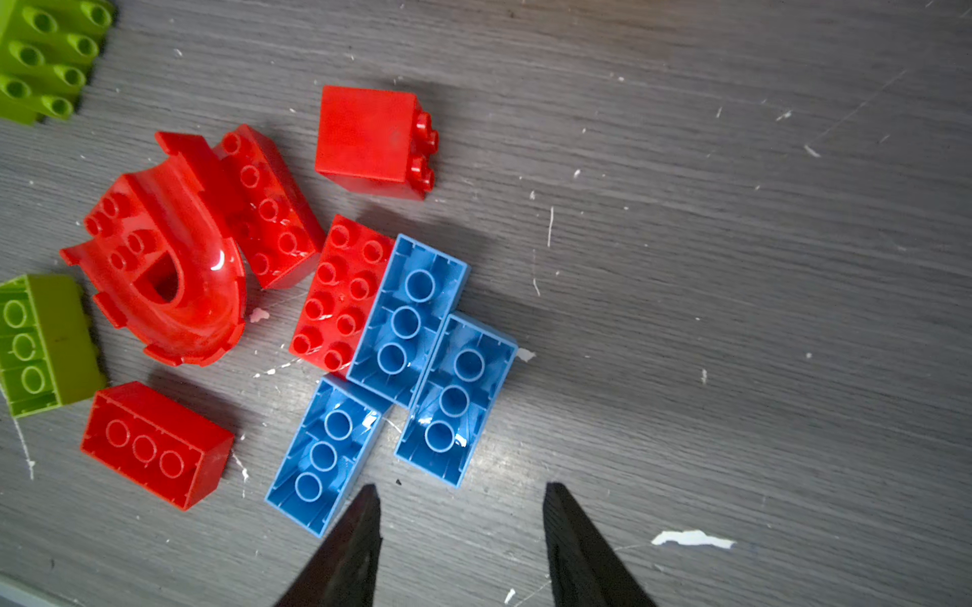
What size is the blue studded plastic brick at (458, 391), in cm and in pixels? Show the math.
Actual size: about 6.3 cm
Endpoints: (425, 470), (486, 326)
Apparent size = sqrt((486 - 425)^2 + (470 - 326)^2) = 156 px
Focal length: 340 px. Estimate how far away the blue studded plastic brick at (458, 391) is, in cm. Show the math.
Depth = focal length * actual size / apparent size = 340 * 6.3 / 156 = 13.7 cm
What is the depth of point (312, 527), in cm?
15.7
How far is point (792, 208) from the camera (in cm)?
14.0
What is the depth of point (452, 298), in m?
0.141
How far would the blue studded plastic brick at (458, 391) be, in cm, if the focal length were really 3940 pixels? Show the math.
Depth = focal length * actual size / apparent size = 3940 * 6.3 / 156 = 159.1 cm
